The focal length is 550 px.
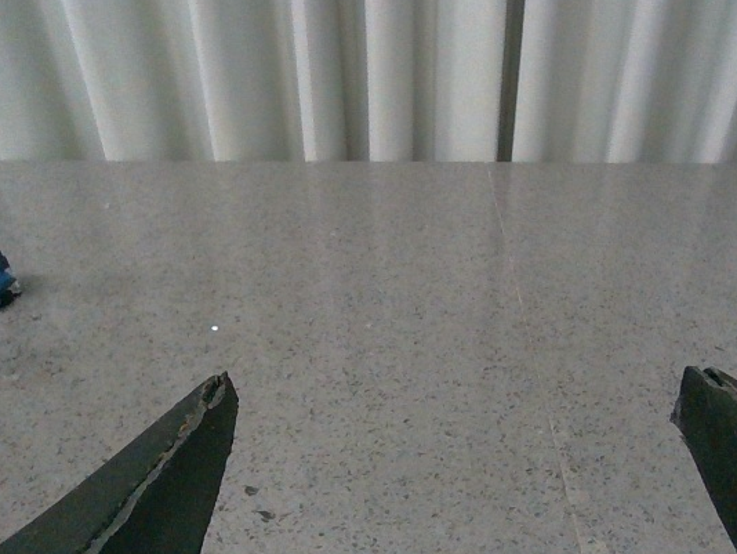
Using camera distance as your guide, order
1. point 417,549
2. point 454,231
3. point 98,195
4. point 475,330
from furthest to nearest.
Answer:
point 98,195 → point 454,231 → point 475,330 → point 417,549

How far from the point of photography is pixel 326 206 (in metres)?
0.56

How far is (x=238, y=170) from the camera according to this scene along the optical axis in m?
0.66

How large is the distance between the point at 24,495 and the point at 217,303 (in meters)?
0.17

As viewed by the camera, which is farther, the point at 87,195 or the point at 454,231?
the point at 87,195

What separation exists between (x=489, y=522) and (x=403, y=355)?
127mm

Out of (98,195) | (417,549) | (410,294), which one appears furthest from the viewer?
(98,195)

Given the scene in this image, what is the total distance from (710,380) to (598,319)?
1.029 feet

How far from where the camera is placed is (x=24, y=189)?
0.62m

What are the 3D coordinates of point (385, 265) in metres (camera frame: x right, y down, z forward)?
(0.015, -0.009, 0.458)

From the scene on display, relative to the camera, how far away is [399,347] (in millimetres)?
366

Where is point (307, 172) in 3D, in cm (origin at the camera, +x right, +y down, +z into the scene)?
(-7.2, -12.5, 65.4)

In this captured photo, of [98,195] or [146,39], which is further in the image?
[146,39]

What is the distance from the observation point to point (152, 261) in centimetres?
47.3

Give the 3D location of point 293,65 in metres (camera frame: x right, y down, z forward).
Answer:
(-0.091, -0.257, 0.666)

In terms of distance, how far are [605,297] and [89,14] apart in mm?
625

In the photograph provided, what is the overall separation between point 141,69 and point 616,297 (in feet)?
1.97

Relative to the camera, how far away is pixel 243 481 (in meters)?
0.28

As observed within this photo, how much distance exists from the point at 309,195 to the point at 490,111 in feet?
0.82

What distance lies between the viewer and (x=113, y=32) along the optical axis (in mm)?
645

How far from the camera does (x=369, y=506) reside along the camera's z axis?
264mm

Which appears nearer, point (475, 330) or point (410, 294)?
point (475, 330)

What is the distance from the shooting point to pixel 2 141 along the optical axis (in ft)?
2.32
